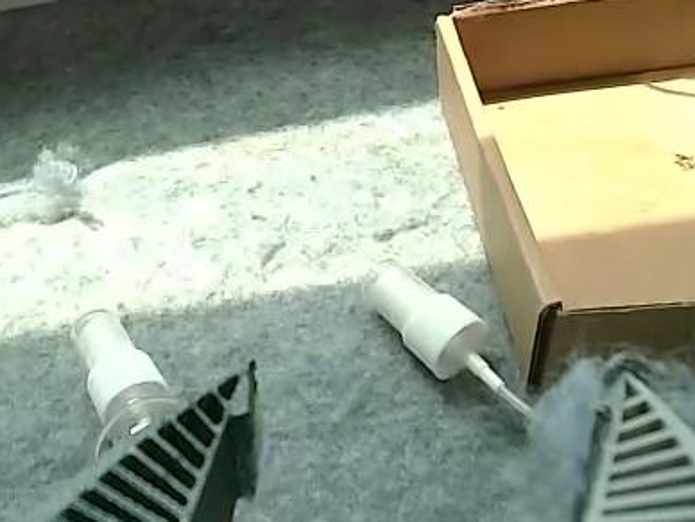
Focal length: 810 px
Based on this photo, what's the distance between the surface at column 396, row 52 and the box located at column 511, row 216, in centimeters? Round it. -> 16 centimeters
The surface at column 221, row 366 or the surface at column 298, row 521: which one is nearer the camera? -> the surface at column 298, row 521
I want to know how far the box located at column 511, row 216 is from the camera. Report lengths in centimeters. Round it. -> 25 centimeters
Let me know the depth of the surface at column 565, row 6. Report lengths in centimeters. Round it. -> 33 centimeters
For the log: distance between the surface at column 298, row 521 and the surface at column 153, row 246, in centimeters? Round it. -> 13 centimeters
